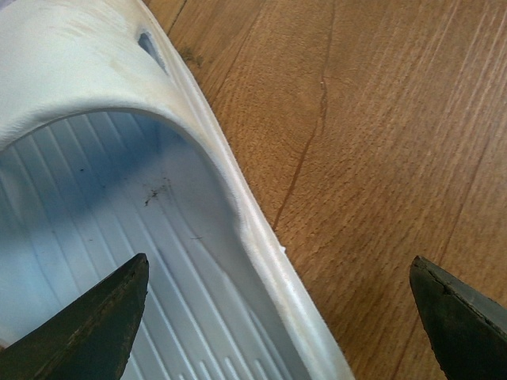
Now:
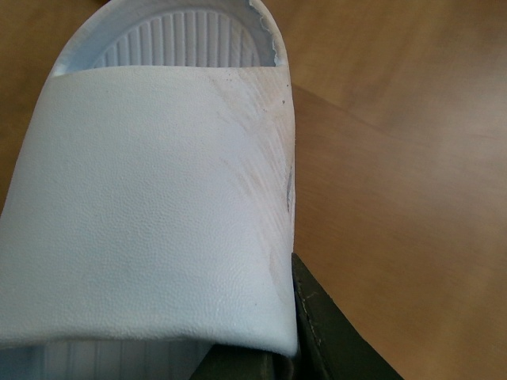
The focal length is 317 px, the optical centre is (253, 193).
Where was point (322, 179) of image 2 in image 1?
[452, 32]
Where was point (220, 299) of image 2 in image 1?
moved
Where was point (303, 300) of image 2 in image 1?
on the gripper
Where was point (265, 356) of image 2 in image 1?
on the gripper
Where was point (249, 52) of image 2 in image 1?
out of view
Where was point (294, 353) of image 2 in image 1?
on the gripper
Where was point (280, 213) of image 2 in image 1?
moved
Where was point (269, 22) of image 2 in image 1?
out of view
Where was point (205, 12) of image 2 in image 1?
out of view
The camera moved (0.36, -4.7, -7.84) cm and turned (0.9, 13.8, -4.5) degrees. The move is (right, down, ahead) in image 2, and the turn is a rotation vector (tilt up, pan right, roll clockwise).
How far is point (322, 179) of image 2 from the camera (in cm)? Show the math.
In image 1: (452, 32)
Lens distortion: small
Corrected for the turn = (452, 32) rotated by (-0.9, -13.8, 4.5) degrees = (367, 67)
Parallax in y = 67 - 179 = -112 px
Pixels from centre = 67 - 193 = -126 px
Depth = (focal length · move down - pixels from centre · move ahead) / parallax = (317 · (-4.7) - (-126) · (-7.84)) / (-112) = (-1489.9 - 987.84) / (-112) = -2477.74 / (-112) = 22.1 cm
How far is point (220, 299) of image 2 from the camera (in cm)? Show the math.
In image 1: it moved, so can't triangulate
Depth ≈ 6.0 cm
